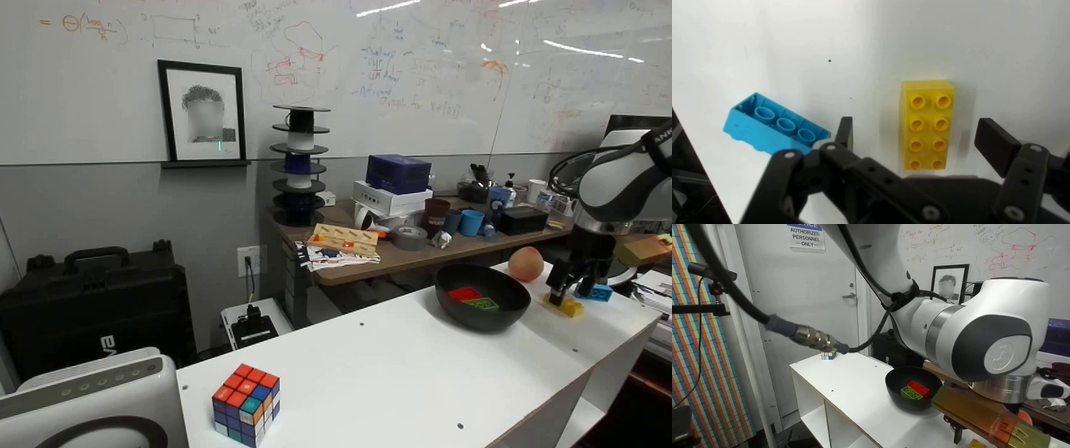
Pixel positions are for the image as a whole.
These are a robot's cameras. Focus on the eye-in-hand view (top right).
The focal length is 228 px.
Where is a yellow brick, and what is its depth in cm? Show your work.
Position in the image: (927, 128)
Edges: (925, 170), (928, 80)
Size in the image = sqrt((928 - 925)**2 + (170 - 80)**2) = 90 px
True size ~ 6.6 cm
Distance from the camera = focal length * true size / size in the image = 228 * 6.6 / 90 = 16.7 cm
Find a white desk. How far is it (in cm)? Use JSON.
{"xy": [867, 78], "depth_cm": 16.5}
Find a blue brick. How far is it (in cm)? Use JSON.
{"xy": [765, 132], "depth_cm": 14.9}
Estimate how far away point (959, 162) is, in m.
0.191
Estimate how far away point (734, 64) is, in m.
0.164
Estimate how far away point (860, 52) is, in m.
0.158
